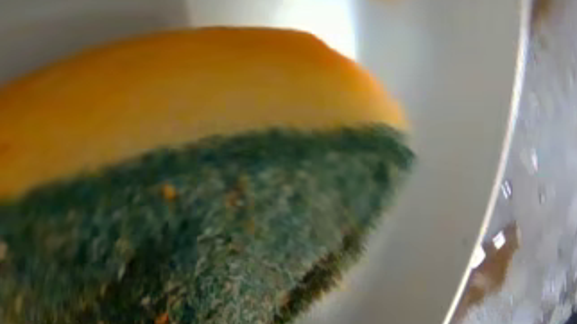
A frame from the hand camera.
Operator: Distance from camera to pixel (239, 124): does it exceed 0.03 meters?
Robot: Yes
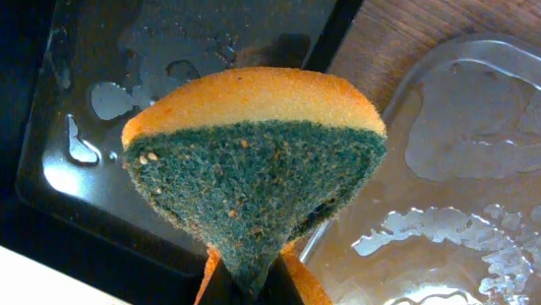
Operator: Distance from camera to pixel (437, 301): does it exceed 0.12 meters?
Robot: Yes
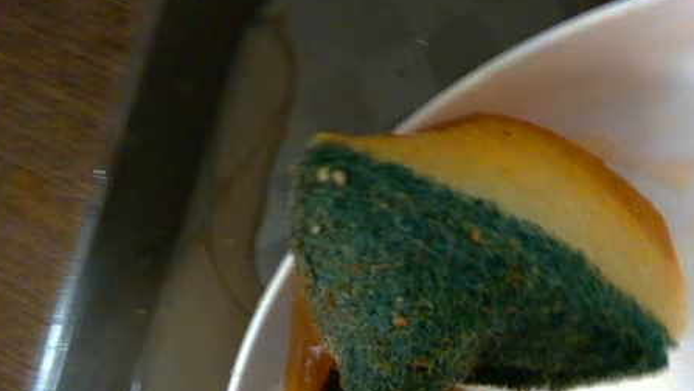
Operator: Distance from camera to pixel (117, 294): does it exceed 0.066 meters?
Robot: Yes
